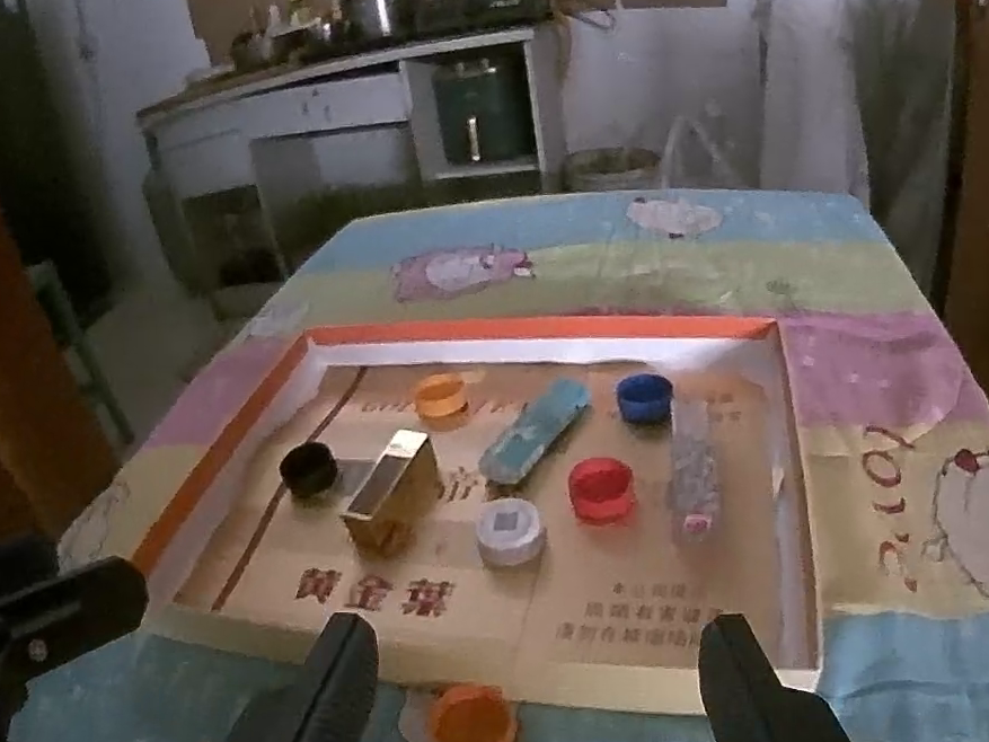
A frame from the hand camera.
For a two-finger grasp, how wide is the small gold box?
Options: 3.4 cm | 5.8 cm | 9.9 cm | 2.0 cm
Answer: 3.4 cm
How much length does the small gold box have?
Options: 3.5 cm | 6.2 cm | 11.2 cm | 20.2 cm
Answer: 6.2 cm
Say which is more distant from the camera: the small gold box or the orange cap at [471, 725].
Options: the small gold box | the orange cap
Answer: the small gold box
